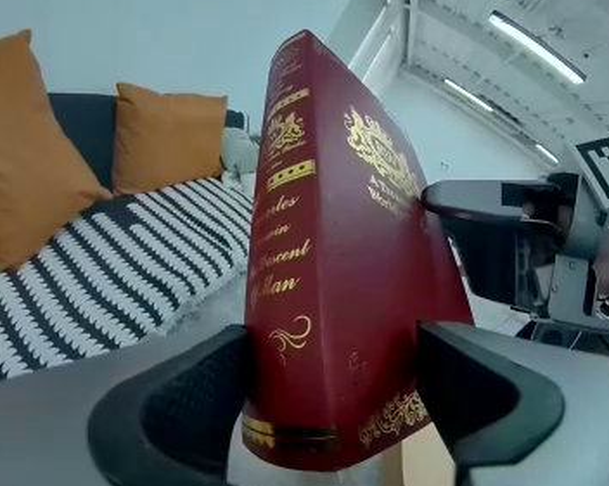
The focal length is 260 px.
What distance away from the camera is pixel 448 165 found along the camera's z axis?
14.497 feet

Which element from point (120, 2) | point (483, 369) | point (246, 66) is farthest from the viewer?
point (246, 66)

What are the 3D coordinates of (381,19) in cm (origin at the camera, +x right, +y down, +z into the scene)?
(94.5, -284.4, 248.3)

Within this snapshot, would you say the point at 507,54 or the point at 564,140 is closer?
the point at 507,54

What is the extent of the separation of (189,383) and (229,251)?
0.849 meters

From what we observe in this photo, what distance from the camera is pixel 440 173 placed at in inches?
178.49

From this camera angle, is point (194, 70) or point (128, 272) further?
point (194, 70)

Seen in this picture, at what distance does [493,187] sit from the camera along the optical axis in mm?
165

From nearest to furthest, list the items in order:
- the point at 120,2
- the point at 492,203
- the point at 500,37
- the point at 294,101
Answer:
the point at 294,101 → the point at 492,203 → the point at 120,2 → the point at 500,37

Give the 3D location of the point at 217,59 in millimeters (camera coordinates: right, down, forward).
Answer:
(-435, -839, 1013)

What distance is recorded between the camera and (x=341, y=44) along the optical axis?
214.7 cm

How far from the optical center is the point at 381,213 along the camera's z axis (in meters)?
0.129

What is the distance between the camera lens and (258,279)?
10.9 centimetres

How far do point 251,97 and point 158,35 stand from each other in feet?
2.547

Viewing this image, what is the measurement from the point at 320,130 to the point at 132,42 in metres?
1.011

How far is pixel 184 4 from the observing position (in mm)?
679

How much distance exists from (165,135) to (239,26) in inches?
26.31

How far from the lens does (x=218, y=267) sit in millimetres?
838

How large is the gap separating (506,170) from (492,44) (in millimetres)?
2739

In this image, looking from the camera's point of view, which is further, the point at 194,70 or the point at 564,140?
the point at 564,140

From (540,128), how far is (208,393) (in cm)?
553.3

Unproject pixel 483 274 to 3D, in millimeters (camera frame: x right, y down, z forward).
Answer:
(165, 35, 214)

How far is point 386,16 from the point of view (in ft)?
8.083
